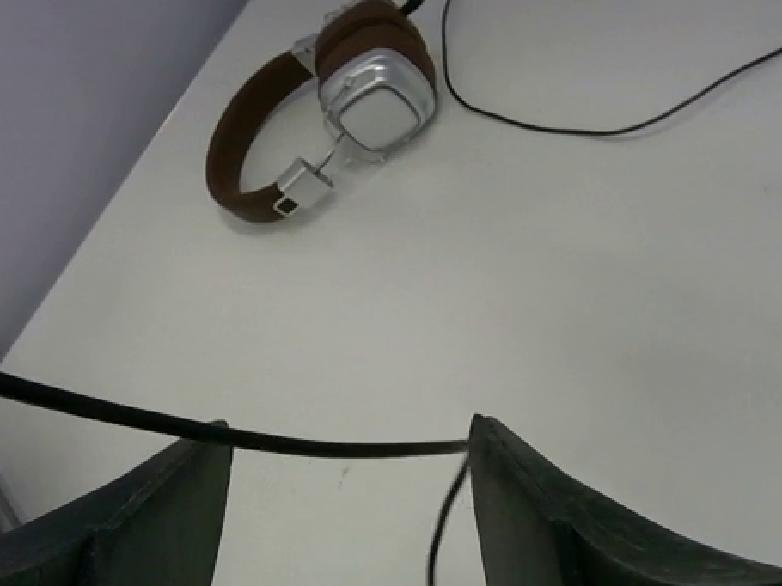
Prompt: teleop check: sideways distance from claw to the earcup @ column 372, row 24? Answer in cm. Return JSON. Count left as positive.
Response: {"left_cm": -0.7}

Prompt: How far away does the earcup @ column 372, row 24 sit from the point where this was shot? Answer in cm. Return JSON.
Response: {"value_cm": 43.7}

